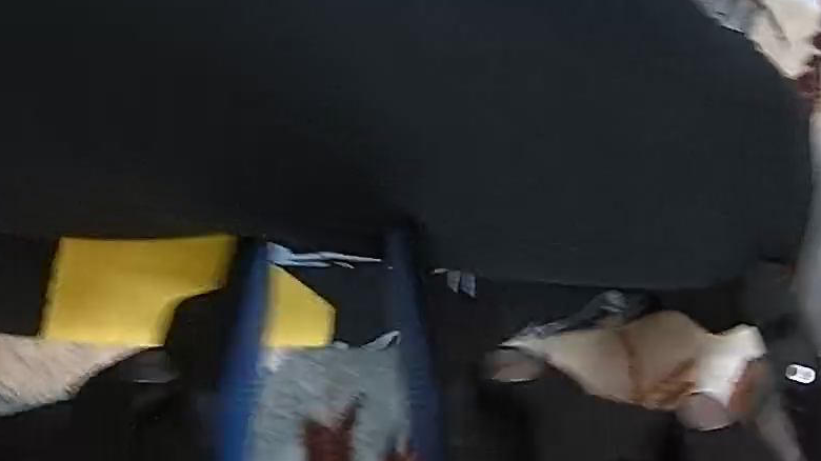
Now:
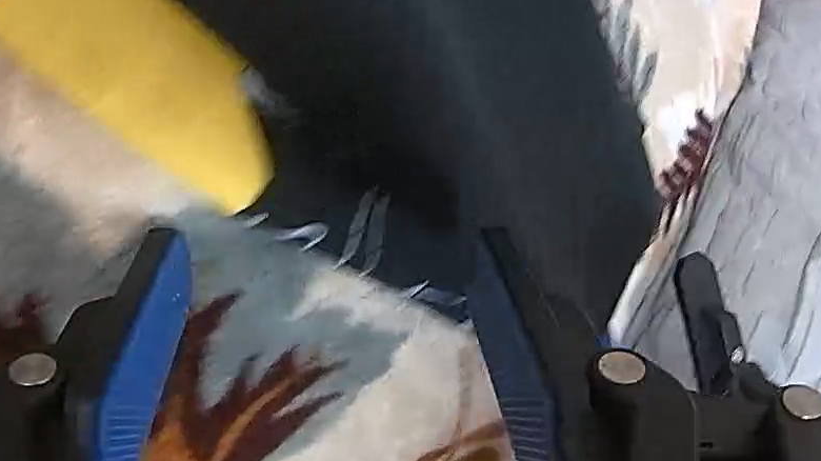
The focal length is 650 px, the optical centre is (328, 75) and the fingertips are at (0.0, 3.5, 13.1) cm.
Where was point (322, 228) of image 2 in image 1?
[404, 328]
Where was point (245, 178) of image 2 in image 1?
[313, 332]
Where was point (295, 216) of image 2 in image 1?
[375, 336]
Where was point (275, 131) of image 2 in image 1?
[318, 278]
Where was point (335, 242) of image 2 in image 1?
[426, 335]
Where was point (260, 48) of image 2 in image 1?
[269, 224]
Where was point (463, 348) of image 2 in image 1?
[619, 333]
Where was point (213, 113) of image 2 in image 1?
[257, 300]
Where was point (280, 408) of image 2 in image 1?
[429, 458]
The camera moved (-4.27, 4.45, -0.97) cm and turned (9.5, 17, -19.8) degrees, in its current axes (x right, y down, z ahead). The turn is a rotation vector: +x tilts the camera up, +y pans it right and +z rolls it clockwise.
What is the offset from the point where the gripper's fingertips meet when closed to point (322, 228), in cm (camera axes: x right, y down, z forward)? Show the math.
Same point in image 1: (404, 328)
Lens distortion: small
Without the rotation = (404, 328) rotated by (-9.5, -17, 19.8) degrees = (89, 448)
Shift in x = 89 - 322 = -233 px
Pixels from centre = 89 - 328 = -239 px
Depth = (focal length * move right - pixels from centre * move ahead) / shift = (650 * (-4.27) - (-239) * (-0.97)) / (-233) = (-2775.5 - 231.83) / (-233) = -3007.33 / (-233) = 12.9 cm
Right of the camera = (x - centre x) * depth / focal length = (322 - 328) * 12.9 / 650 = -0.1 cm
Down from the camera = (y - centre y) * depth / focal length = (228 - 75) * 12.9 / 650 = 3.0 cm
From the fingertips = (right, down, depth) - fingertips = (-0.1, 3.0, 12.9) - (0.0, 3.5, 13.1) = (-0.1, -0.5, -0.2) cm
Would the fingertips close on that exact spot? yes
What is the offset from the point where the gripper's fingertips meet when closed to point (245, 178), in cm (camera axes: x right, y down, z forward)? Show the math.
Same point in image 1: (313, 332)
Lens distortion: small
Without the rotation = (313, 332) rotated by (-9.5, -17, 19.8) degrees = (-19, 431)
Shift in x = -19 - 245 = -264 px
Pixels from centre = -19 - 328 = -347 px
Depth = (focal length * move right - pixels from centre * move ahead) / shift = (650 * (-4.27) - (-347) * (-0.97)) / (-264) = (-2775.5 - 336.59) / (-264) = -3112.09 / (-264) = 11.8 cm
Right of the camera = (x - centre x) * depth / focal length = (245 - 328) * 11.8 / 650 = -1.5 cm
Down from the camera = (y - centre y) * depth / focal length = (178 - 75) * 11.8 / 650 = 1.9 cm
From the fingertips = (right, down, depth) - fingertips = (-1.5, 1.9, 11.8) - (0.0, 3.5, 13.1) = (-1.5, -1.6, -1.3) cm
Would the fingertips close on that exact spot? no
